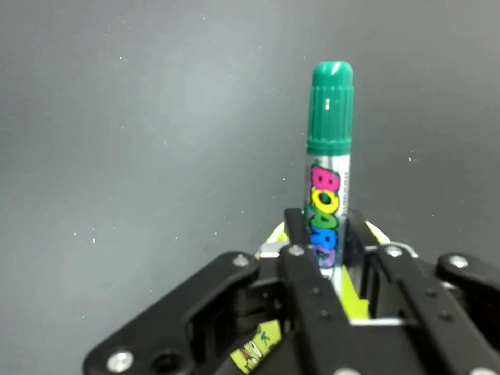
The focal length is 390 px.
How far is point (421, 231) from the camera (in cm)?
35.7
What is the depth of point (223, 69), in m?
0.38
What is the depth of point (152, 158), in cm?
30.8
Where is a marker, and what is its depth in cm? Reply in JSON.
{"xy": [331, 95], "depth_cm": 14.6}
